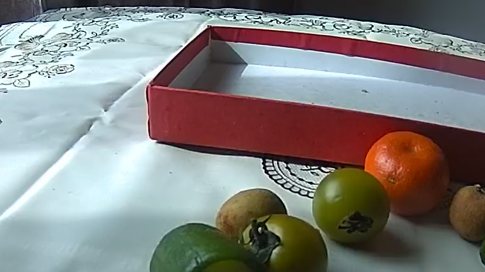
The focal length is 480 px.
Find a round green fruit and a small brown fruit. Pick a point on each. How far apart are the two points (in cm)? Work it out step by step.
Round green fruit: at (349, 205), depth: about 19.5 cm
Small brown fruit: at (473, 205), depth: about 20.3 cm
Difference in the image plane: about 6.6 cm
Depth difference = 20.3 - 19.5 = 0.8 cm
Straight-line distance = sqrt(difference in the image plane^2 + depth difference^2) = sqrt(6.6^2 + 0.8^2) = 6.6 cm
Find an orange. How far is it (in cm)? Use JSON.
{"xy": [409, 162], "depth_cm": 21.7}
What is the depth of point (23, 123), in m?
0.311
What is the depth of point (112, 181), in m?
0.248
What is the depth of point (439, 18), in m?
1.088
